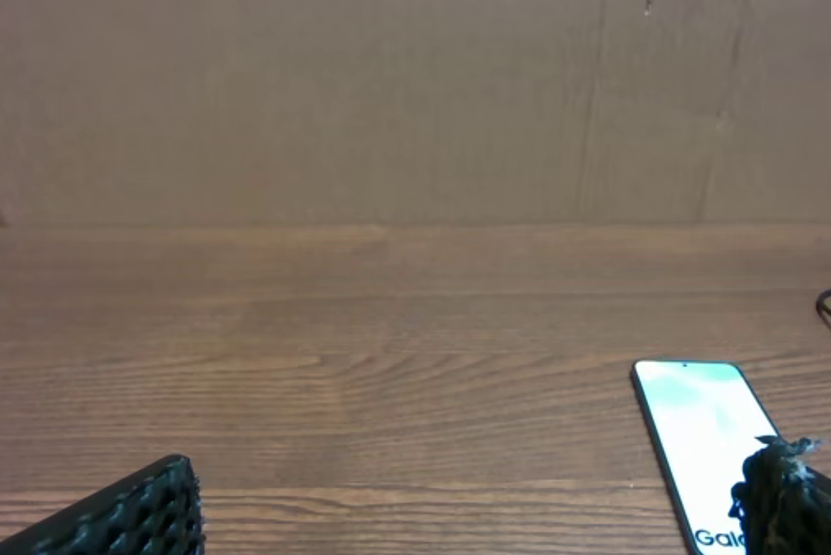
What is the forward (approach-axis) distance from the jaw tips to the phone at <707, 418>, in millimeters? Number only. 195
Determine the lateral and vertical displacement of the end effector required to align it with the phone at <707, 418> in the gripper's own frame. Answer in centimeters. right 15.8 and down 14.4
